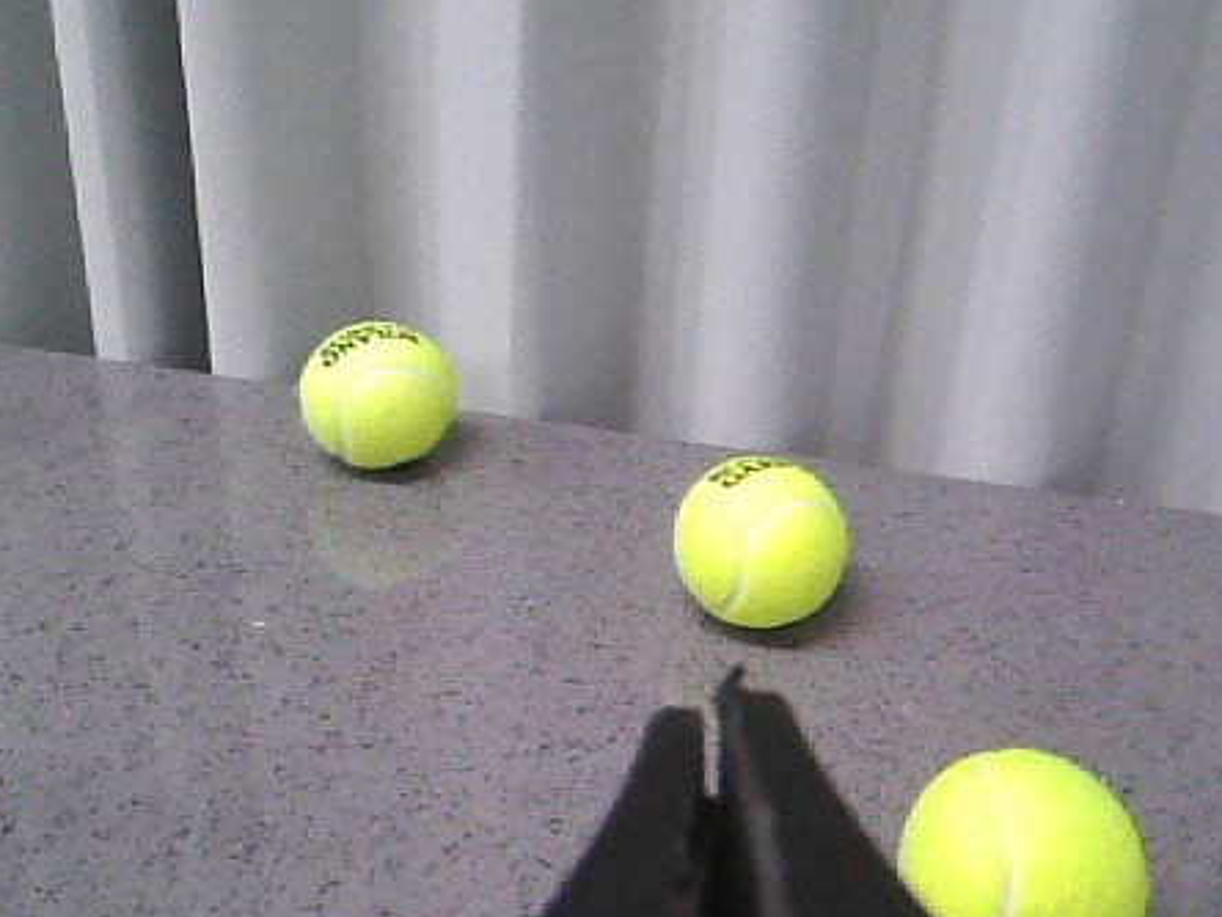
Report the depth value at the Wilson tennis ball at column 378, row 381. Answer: 59.0 cm.
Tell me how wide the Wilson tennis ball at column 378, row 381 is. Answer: 6.7 cm.
